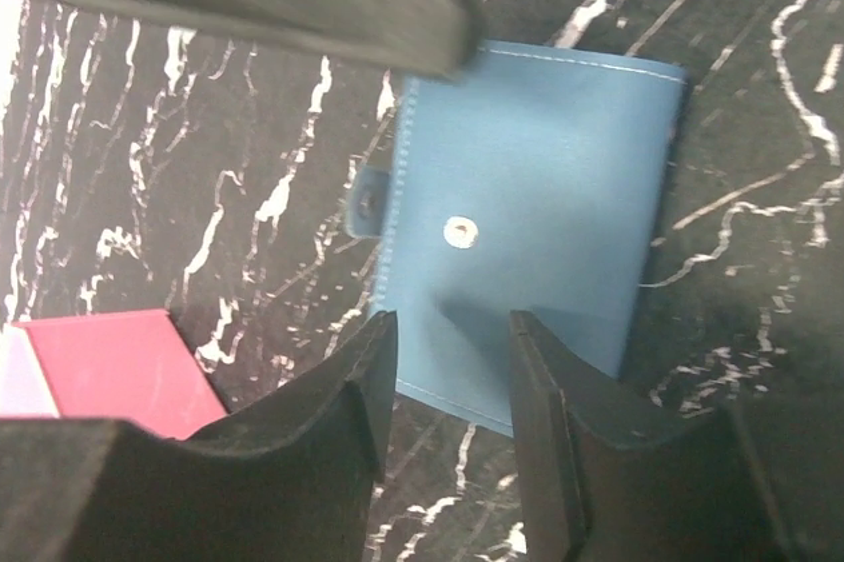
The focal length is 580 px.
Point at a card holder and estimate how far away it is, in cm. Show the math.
Position in the image: (506, 211)
Edge pixels: (455, 414), (537, 47)
Size in pixels = √((537 - 455)² + (414 - 47)²) = 376 px
Physical size ≈ 11.0 cm
Distance = focal length × physical size / size in pixels = 580 × 11.0 / 376 = 17.0 cm
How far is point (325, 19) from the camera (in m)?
0.102
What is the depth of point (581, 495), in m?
0.067
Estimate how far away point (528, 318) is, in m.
0.134
